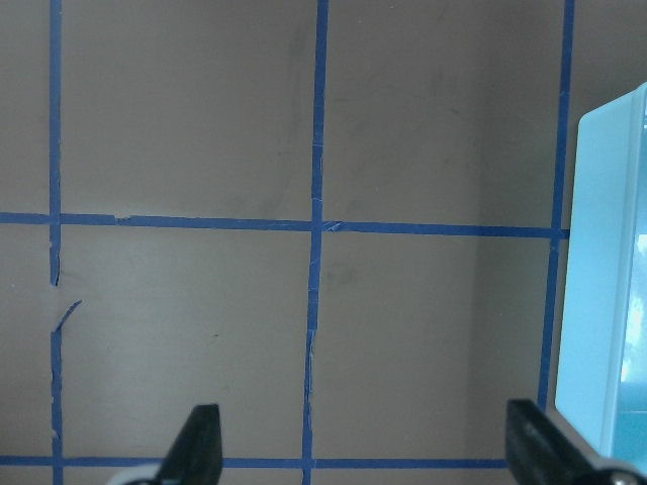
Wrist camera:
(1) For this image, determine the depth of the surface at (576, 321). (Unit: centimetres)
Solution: About 44.2cm
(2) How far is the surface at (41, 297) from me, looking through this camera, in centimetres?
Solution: About 44.2cm
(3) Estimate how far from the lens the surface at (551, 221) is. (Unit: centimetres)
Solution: About 46.1cm
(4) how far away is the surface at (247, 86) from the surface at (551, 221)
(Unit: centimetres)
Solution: About 32.0cm
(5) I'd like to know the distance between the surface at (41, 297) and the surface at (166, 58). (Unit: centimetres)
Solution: About 25.3cm
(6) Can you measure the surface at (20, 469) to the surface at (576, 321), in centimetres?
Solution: About 55.8cm
